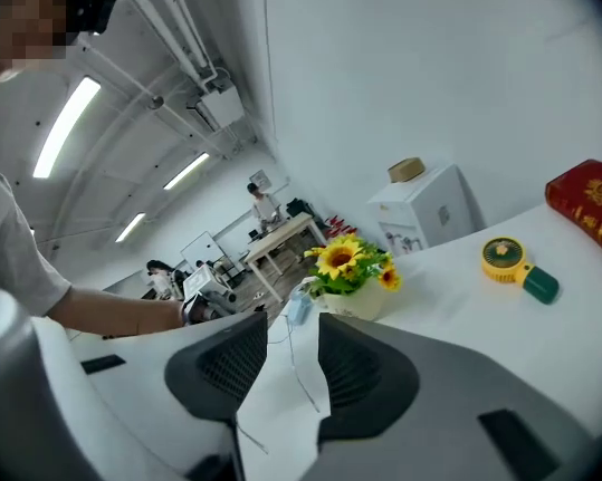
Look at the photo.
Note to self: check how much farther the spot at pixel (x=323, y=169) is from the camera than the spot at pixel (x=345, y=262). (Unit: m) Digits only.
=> 1.59
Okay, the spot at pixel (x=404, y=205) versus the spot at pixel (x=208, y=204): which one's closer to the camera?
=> spot at pixel (x=404, y=205)
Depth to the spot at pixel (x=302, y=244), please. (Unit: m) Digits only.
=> 3.40
